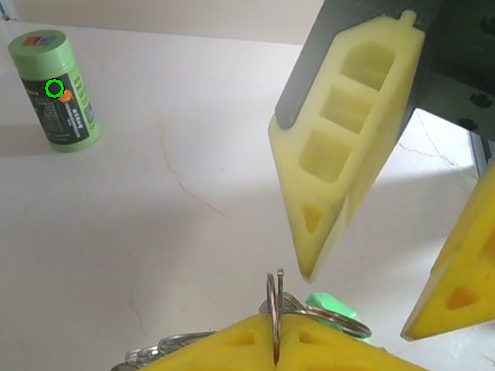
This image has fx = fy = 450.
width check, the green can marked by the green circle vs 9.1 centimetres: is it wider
no
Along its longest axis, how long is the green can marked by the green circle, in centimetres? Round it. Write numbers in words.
eleven centimetres
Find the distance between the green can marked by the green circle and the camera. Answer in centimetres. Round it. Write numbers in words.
forty centimetres
